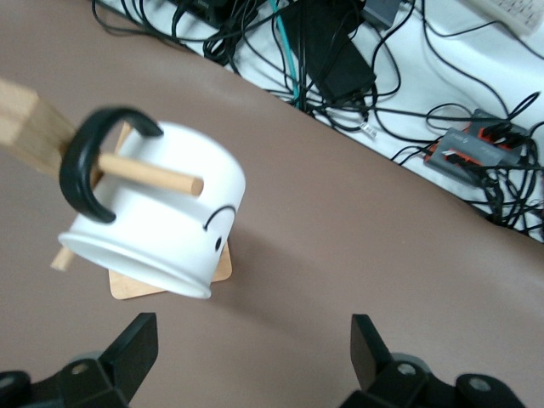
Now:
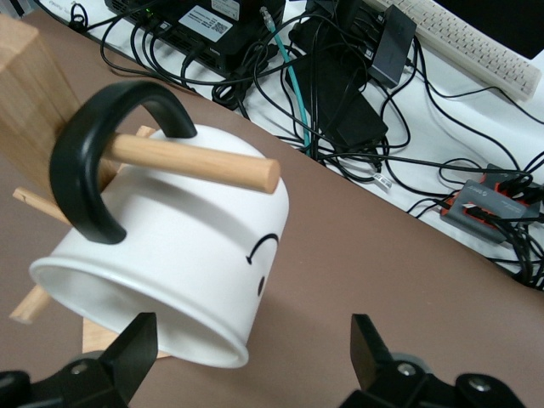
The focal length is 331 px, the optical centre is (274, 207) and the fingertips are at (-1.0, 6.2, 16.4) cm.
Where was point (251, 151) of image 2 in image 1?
[208, 144]
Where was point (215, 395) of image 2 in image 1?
[218, 317]
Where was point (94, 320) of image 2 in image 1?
[108, 268]
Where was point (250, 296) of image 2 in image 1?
[207, 253]
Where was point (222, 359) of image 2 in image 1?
[197, 293]
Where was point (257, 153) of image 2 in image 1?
[210, 147]
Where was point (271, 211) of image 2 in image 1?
[226, 188]
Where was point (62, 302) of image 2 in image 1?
[83, 256]
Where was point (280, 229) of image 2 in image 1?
[237, 199]
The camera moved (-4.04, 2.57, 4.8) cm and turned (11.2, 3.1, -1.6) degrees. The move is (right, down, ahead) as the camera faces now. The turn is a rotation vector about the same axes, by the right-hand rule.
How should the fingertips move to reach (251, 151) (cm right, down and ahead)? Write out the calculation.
In image 1: (208, 144)
Lens distortion: small
With the camera's turn undone = (208, 144) rotated by (-11.2, -3.1, 1.6) degrees = (191, 207)
Shift in x = 191 - 251 = -60 px
Pixels from centre = 191 - 274 = -83 px
Depth = (focal length * move right - pixels from centre * move ahead) / shift = (331 * (-4.04) - (-83) * 4.8) / (-60) = (-1337.24 - (-398.4)) / (-60) = -938.84 / (-60) = 15.6 cm
Right of the camera = (x - centre x) * depth / focal length = (251 - 274) * 15.6 / 331 = -1.1 cm
Down from the camera = (y - centre y) * depth / focal length = (151 - 207) * 15.6 / 331 = -2.6 cm
From the fingertips = (right, down, depth) - fingertips = (-1.1, -2.6, 15.6) - (-1.0, 6.2, 16.4) = (-0.1, -8.8, -0.8) cm
Would the fingertips close on that exact spot? no
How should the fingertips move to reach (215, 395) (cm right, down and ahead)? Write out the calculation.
In image 1: (218, 317)
Lens distortion: small
With the camera's turn undone = (218, 317) rotated by (-11.2, -3.1, 1.6) degrees = (189, 395)
Shift in x = 189 - 215 = -26 px
Pixels from centre = 189 - 274 = -85 px
Depth = (focal length * move right - pixels from centre * move ahead) / shift = (331 * (-4.04) - (-85) * 4.8) / (-26) = (-1337.24 - (-408)) / (-26) = -929.24 / (-26) = 35.7 cm
Right of the camera ≈ -6.5 cm
Down from the camera ≈ 20.5 cm
From the fingertips = (right, down, depth) - fingertips = (-6.5, 20.5, 35.7) - (-1.0, 6.2, 16.4) = (-5.5, 14.3, 19.3) cm
Would the fingertips close on that exact spot? no
